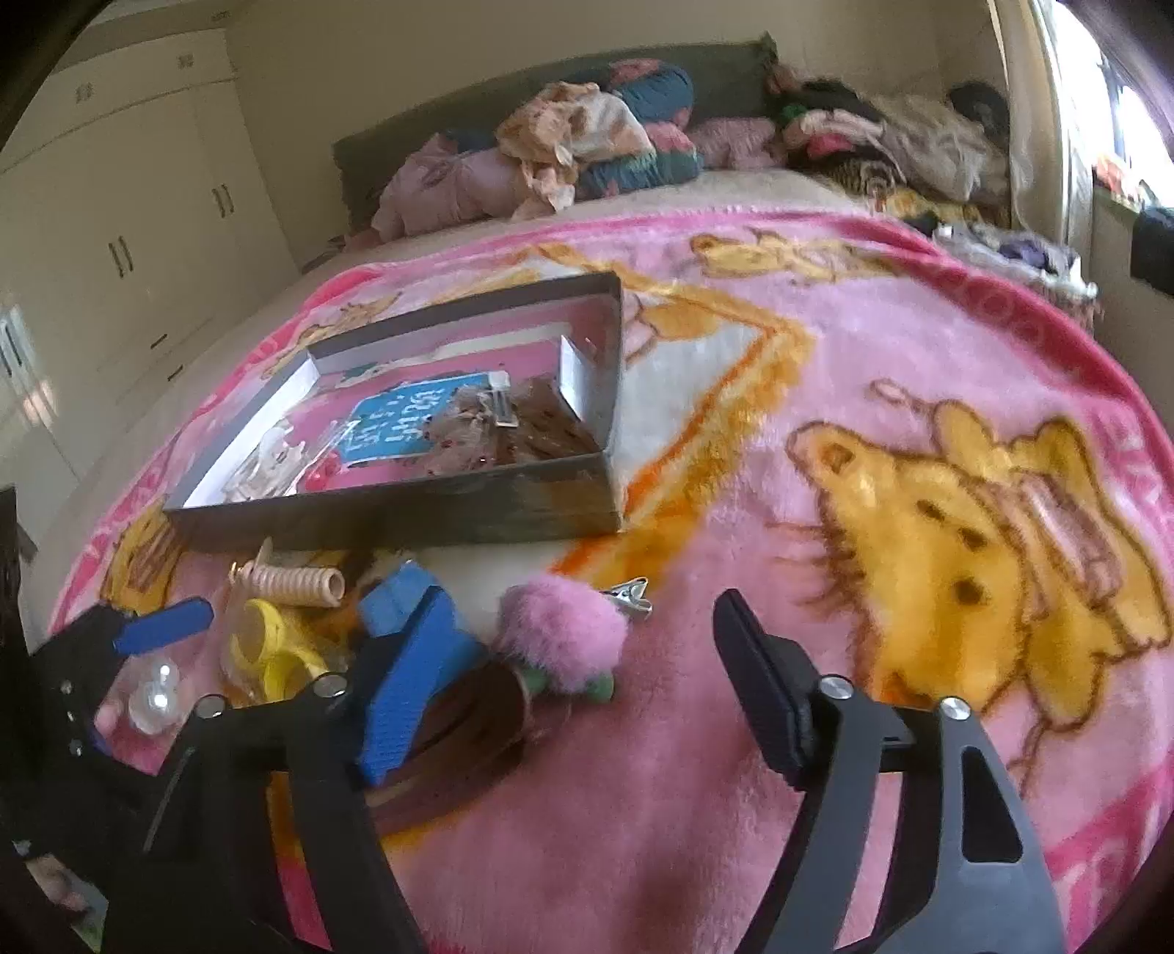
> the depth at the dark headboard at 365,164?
That's 1674 millimeters.
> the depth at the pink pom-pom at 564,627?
That's 116 millimeters.
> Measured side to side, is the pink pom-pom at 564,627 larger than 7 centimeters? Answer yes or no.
No.
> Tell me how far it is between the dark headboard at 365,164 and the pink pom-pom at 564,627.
Roughly 2535 millimeters in a straight line.
